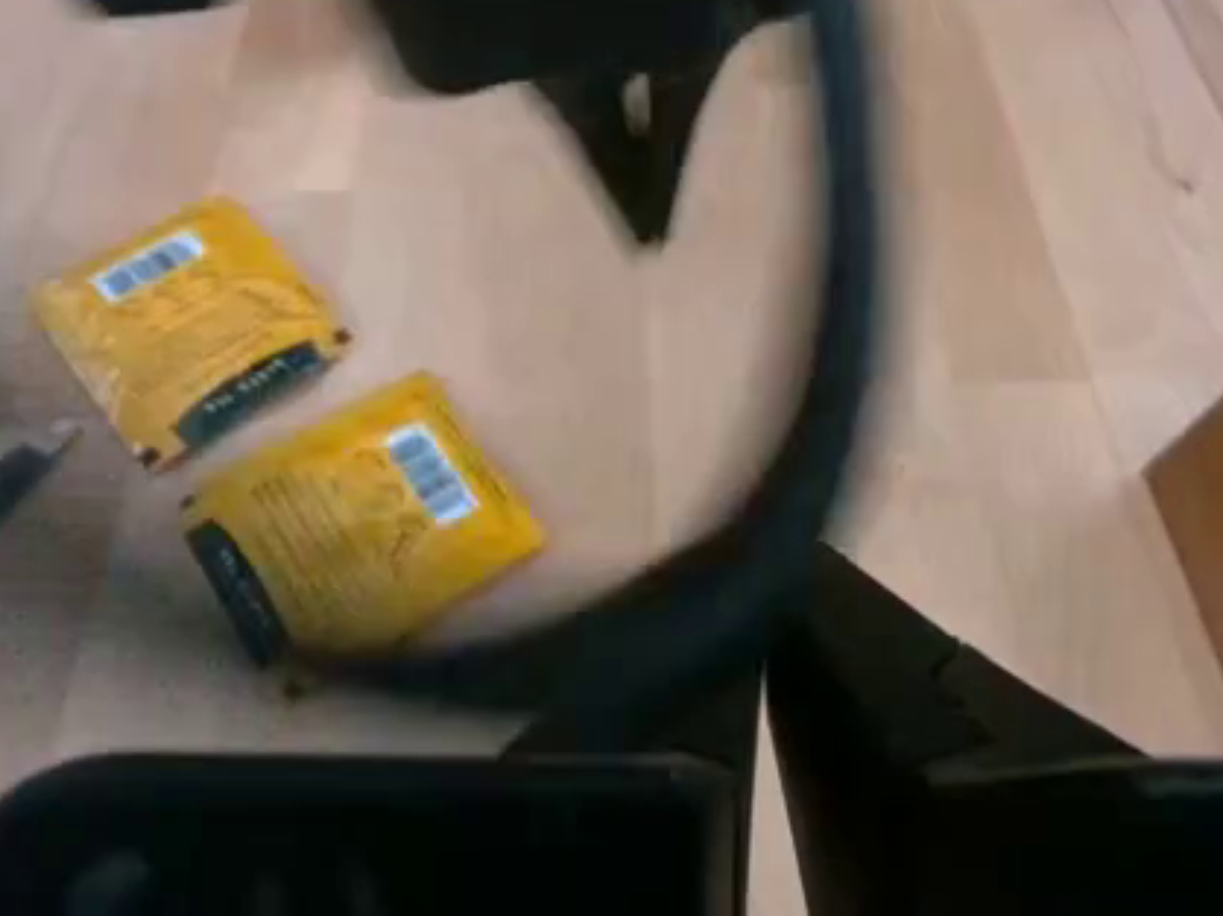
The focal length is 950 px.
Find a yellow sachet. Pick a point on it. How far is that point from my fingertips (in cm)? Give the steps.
Where the fingertips would meet: pixel (766, 563), depth ≈ 11.0 cm
Yellow sachet: pixel (191, 329), depth ≈ 26.8 cm
Forward = object depth − fingertip depth = 26.8 − 11.0 = 15.8 cm
Right of the fingertips ≈ -14.9 cm
Down from the fingertips ≈ -3.9 cm
Distance = √(forward² + right² + down²) = √(15.8² + (-14.9)² + (-3.9)²) = 22.1 cm
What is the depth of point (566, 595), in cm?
24.5
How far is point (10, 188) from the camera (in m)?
0.294
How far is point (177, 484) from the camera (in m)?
0.249
